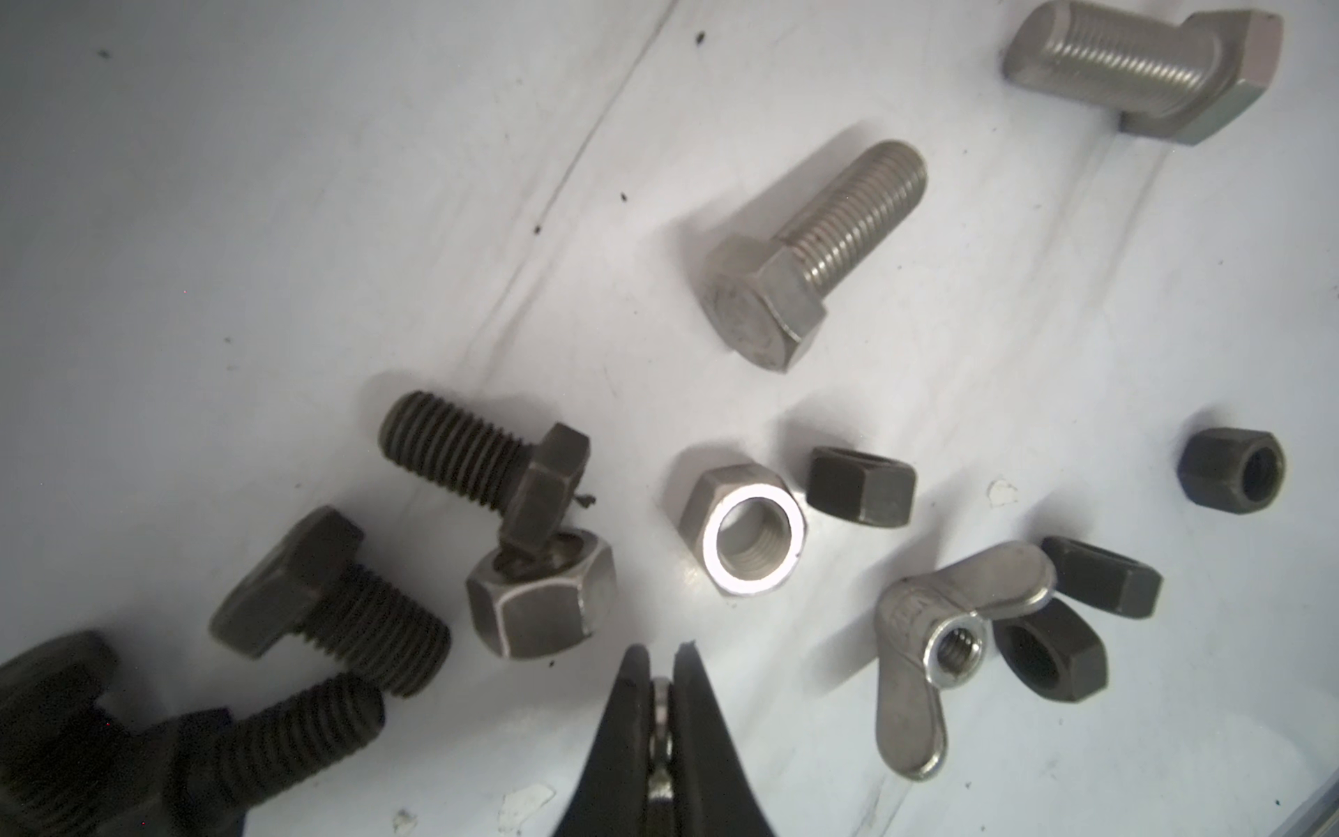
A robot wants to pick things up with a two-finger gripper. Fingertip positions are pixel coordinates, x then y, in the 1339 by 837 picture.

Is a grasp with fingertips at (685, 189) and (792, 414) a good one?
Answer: Yes

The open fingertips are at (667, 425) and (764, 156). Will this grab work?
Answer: Yes

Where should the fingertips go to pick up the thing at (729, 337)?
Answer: [[681, 366], [801, 248]]

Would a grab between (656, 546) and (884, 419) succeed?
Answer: Yes

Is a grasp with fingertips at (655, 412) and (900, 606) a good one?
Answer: No

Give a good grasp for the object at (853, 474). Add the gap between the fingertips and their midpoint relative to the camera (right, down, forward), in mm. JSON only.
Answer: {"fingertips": [[774, 409], [782, 608]], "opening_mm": 44, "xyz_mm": [26, 22, 106]}

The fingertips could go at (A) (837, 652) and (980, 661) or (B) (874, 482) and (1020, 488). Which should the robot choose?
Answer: A

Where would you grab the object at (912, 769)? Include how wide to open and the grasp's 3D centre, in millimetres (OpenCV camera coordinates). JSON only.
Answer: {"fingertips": [[854, 765], [1003, 488]], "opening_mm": 75, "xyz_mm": [67, 52, 118]}

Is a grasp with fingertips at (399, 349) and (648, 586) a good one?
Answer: Yes

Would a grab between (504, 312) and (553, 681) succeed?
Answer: Yes

